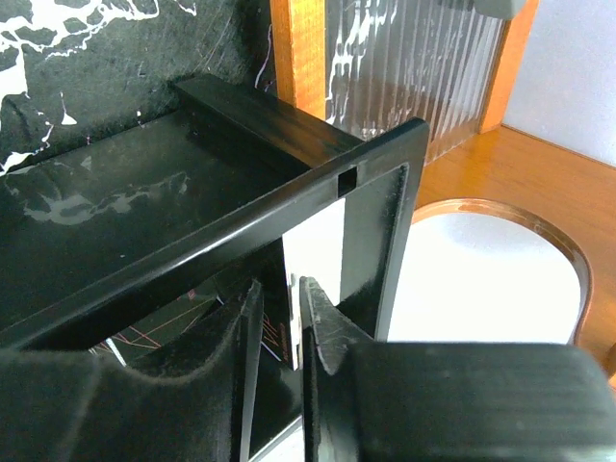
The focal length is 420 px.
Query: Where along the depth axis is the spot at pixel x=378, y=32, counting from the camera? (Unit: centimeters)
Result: ~19.3 cm
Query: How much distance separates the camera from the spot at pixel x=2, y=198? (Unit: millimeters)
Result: ~112 mm
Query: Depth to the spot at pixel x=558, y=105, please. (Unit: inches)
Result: ~10.7 in
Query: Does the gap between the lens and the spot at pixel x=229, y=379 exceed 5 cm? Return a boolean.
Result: true
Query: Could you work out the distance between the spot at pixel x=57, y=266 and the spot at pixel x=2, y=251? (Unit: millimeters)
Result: ~16 mm
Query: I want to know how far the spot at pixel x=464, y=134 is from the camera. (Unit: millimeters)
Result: ~285 mm
